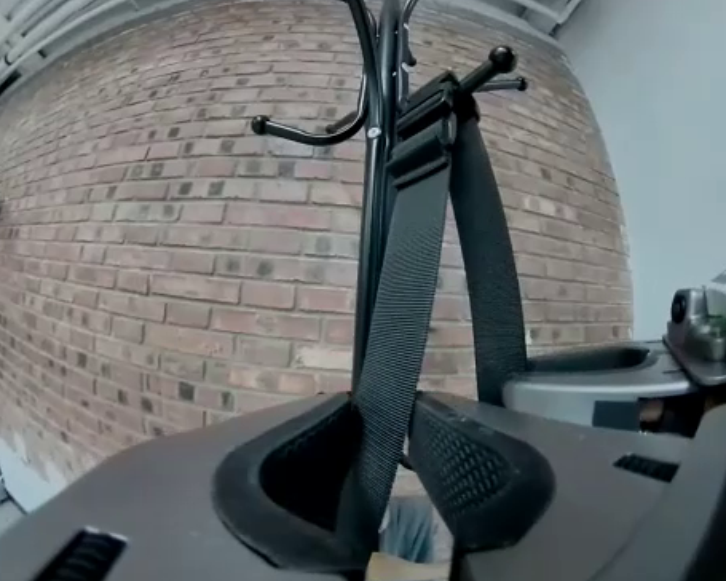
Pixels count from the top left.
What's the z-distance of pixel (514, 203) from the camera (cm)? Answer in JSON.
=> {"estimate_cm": 54.0}
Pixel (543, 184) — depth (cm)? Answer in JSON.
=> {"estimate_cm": 55.4}
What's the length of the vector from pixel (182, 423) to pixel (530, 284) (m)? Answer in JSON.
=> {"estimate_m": 0.897}
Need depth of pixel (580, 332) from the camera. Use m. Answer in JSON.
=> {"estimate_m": 0.531}
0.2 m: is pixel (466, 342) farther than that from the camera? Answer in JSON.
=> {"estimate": true}
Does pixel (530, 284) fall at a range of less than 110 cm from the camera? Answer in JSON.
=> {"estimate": true}
